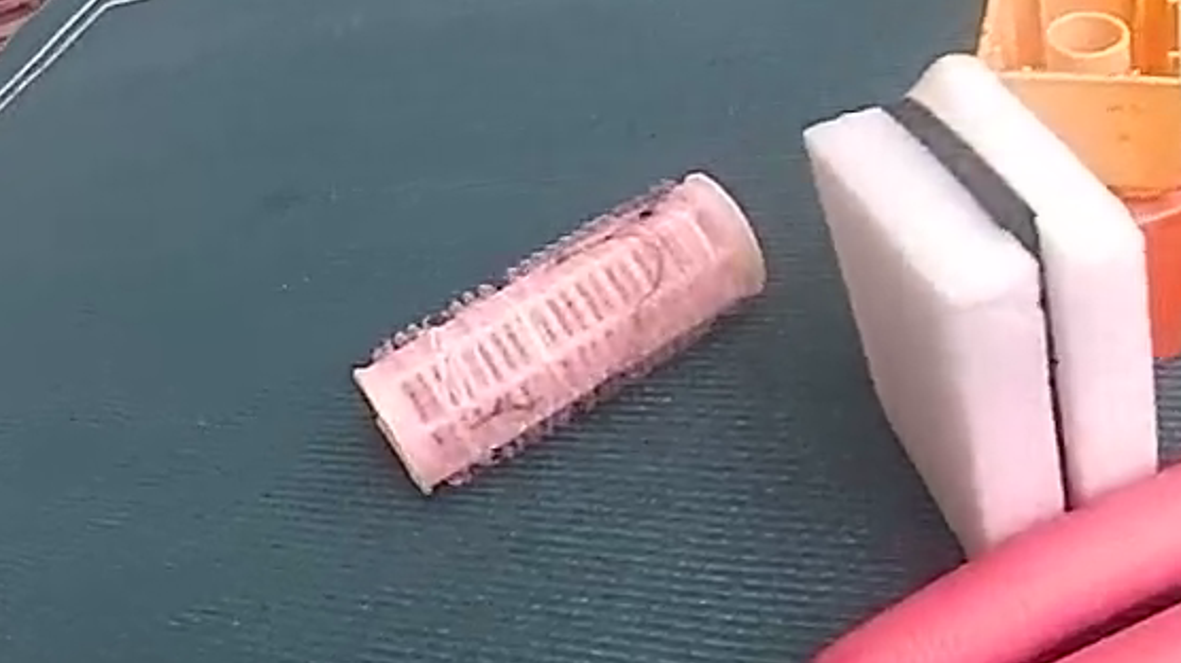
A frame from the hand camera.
Question: If I'm looking into the lens and want the white sponge block @ (982, 300) moved next to the bent pink foam roller @ (1162, 621), do I move it to my right or left?
Answer: Left

Question: Zoomed in at the top of this image and scrolling down, which of the bent pink foam roller @ (1162, 621) or the orange block @ (1088, 66) comes into view first?
Answer: The orange block

Question: After a left-right flip of the image, is the pink hair roller @ (557, 321) to the right or left of the orange block @ (1088, 66)?
Answer: Right

Question: A robot ignoring depth compares the image sizes of the bent pink foam roller @ (1162, 621) and the pink hair roller @ (557, 321). Would it underestimate or overestimate the true size of the pink hair roller @ (557, 321) relative to the bent pink foam roller @ (1162, 621)?
Answer: Underestimate

Question: Turn this picture upside down. Is the orange block @ (1088, 66) then on the left or right of the pink hair roller @ (557, 321)?
Answer: Left

